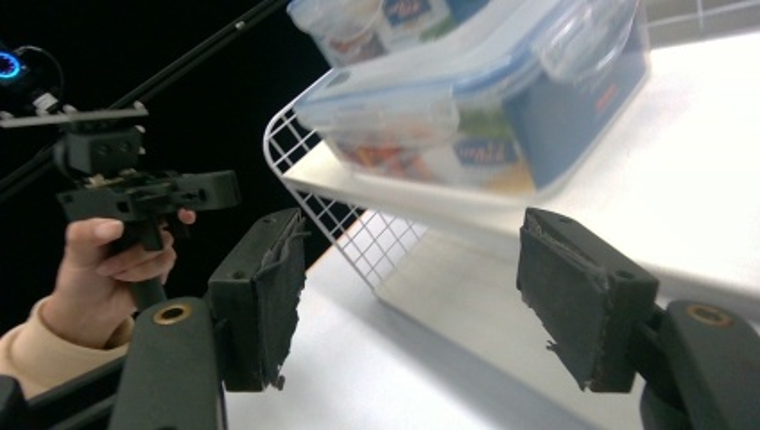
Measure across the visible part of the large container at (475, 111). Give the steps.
True size ~ 18.7 cm
Edge pixels: (300, 99), (626, 99)
Size in the image = 626 - 300 = 326 px
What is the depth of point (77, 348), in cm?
31.6
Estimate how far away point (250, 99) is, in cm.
112.0
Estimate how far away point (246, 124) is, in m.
1.125
